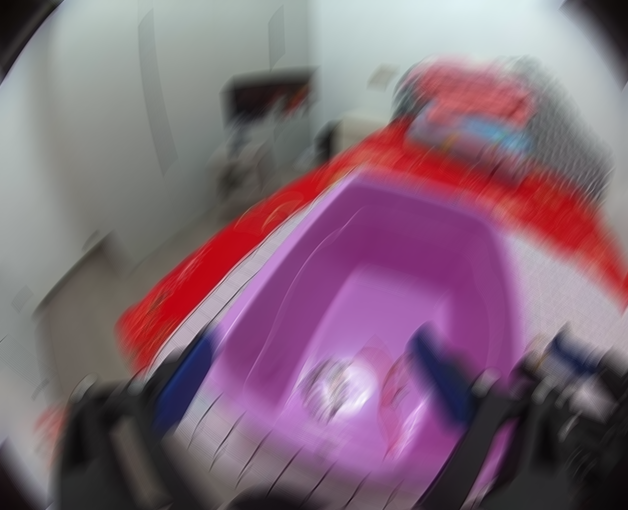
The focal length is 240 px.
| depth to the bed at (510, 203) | 71.4 cm |
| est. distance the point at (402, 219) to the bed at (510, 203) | 75.8 cm |
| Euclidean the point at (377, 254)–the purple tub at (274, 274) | 26.2 cm |
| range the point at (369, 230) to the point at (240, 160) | 102.5 cm |
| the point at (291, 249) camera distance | 23.7 cm |
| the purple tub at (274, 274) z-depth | 21.7 cm |
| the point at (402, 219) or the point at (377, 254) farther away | The point at (377, 254) |
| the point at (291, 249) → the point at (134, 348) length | 40.5 cm |
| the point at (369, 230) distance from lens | 40.7 cm |
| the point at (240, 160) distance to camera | 116.4 cm |
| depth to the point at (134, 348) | 36.0 cm |
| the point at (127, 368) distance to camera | 75.4 cm |
